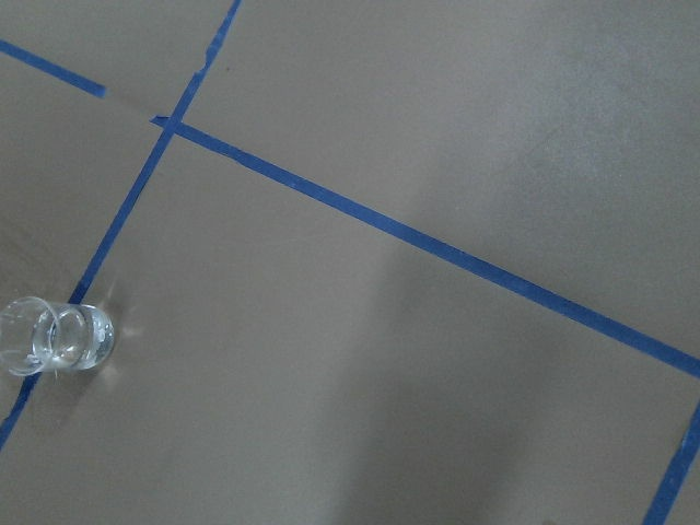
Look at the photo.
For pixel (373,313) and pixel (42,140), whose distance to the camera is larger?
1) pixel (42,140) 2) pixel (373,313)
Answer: 1
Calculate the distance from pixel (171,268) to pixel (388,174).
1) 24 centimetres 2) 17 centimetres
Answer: 2
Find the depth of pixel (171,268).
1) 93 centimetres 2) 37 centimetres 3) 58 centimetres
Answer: 2
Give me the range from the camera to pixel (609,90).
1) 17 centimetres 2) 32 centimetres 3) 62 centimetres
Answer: 2
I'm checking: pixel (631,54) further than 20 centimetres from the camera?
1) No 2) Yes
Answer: 2
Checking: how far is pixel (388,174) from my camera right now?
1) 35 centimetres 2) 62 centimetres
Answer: 1
